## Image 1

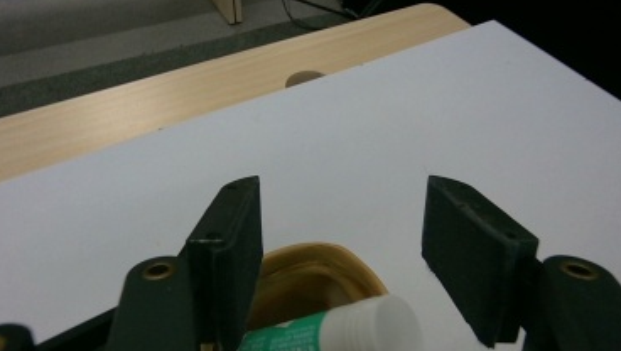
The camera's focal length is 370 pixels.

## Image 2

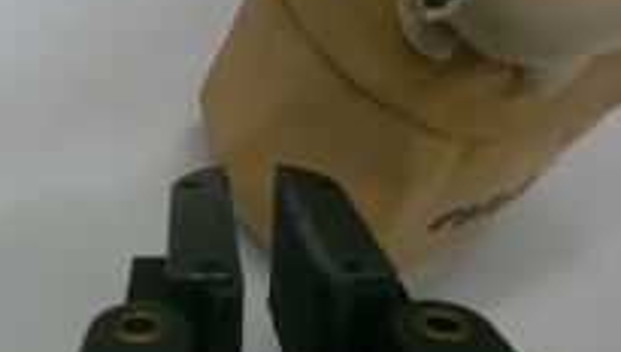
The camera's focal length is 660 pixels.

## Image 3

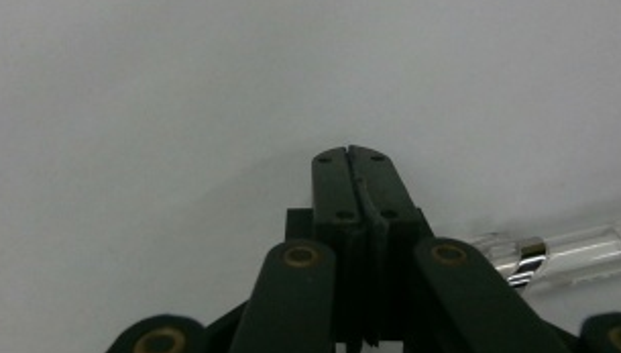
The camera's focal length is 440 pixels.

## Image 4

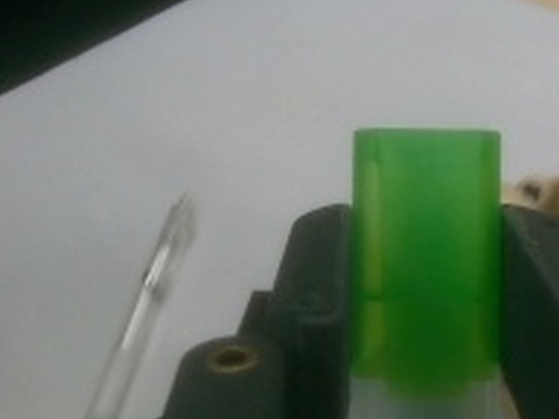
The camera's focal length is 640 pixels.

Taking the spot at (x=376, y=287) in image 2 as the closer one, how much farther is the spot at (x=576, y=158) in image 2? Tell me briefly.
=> 4.9 in, approximately.
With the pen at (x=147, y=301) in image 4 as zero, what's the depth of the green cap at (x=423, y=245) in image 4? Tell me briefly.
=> Depth difference is -8.9 in.
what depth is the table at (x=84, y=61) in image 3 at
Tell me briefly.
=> That's 4.9 in.
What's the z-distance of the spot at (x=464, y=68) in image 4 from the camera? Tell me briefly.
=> 14.9 in from the camera.
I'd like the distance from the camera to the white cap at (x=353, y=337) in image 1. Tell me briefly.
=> Close to 4.7 in.
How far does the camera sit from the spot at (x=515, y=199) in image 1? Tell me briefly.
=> Approximately 10.8 in.
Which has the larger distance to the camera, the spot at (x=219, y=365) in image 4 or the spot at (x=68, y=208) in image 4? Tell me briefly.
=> The spot at (x=68, y=208) in image 4 is more distant.
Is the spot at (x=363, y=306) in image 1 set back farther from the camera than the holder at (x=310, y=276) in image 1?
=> No.
